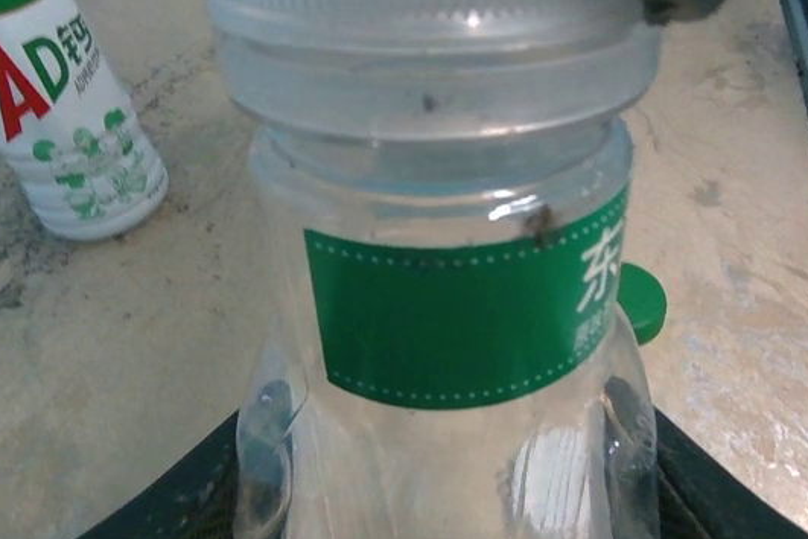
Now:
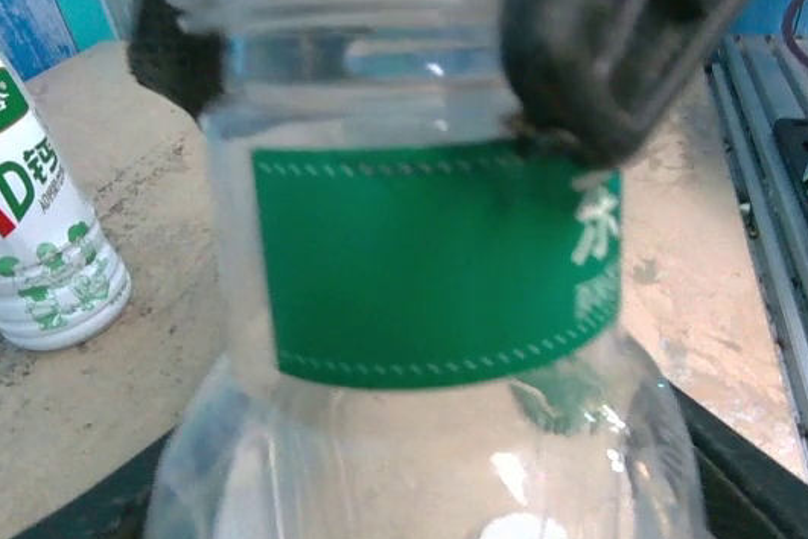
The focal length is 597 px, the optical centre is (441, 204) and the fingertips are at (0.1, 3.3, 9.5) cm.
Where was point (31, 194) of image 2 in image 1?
[65, 74]
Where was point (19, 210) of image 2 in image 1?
[53, 91]
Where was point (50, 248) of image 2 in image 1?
[87, 135]
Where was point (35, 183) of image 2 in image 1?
[70, 63]
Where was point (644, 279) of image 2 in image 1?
[705, 200]
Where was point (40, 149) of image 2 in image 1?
[74, 27]
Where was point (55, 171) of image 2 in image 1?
[90, 51]
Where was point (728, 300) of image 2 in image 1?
[796, 227]
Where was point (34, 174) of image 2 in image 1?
[68, 53]
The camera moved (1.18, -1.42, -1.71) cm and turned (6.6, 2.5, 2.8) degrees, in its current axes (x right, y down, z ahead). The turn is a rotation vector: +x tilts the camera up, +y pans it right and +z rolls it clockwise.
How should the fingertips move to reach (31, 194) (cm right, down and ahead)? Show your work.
In image 1: (65, 74)
Lens distortion: small
Without the rotation = (65, 74) rotated by (-6.6, -2.5, -2.8) degrees = (30, 161)
Shift in y = 161 - 194 = -33 px
Pixels from centre = 161 - 204 = -43 px
Depth = (focal length * move down - pixels from centre * move ahead) / shift = (597 * (-1.42) - (-43) * (-1.71)) / (-33) = (-847.74 - 73.53) / (-33) = -921.27 / (-33) = 27.9 cm
Right of the camera ~ -19.4 cm
Down from the camera ~ -0.5 cm
Offset = (right, down, depth) - fingertips = (-19.4, -0.5, 27.9) - (0.1, 3.3, 9.5) = (-19.5, -3.8, 18.4) cm
Would the fingertips close on that exact spot? no
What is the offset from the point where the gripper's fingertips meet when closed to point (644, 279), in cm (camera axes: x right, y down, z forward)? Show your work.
In image 1: (705, 200)
Lens distortion: small
Without the rotation = (705, 200) rotated by (-6.6, -2.5, -2.8) degrees = (677, 256)
Shift in x = 677 - 644 = 33 px
Pixels from centre = 677 - 441 = 236 px
Depth = (focal length * move right - pixels from centre * move ahead) / shift = (597 * 1.18 - 236 * (-1.71)) / 33 = (704.46 - (-403.56)) / 33 = 1108.02 / 33 = 33.6 cm
Right of the camera = (x - centre x) * depth / focal length = (644 - 441) * 33.6 / 597 = 11.4 cm
Down from the camera = (y - centre y) * depth / focal length = (279 - 204) * 33.6 / 597 = 4.2 cm
Offset = (right, down, depth) - fingertips = (11.4, 4.2, 33.6) - (0.1, 3.3, 9.5) = (11.3, 0.9, 24.1) cm
Would the fingertips close on that exact spot? no
